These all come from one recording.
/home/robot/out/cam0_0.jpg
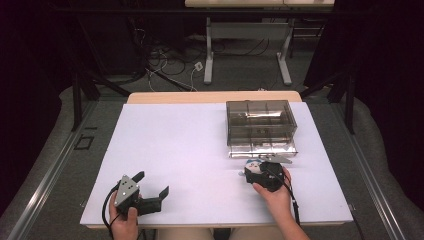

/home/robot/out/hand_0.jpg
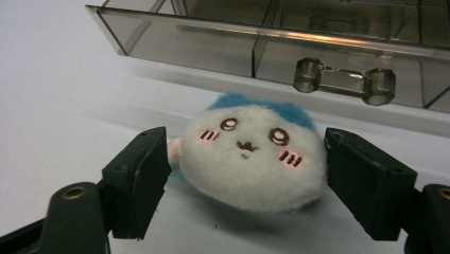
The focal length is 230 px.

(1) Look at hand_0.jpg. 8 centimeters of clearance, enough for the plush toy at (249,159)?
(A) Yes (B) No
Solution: A
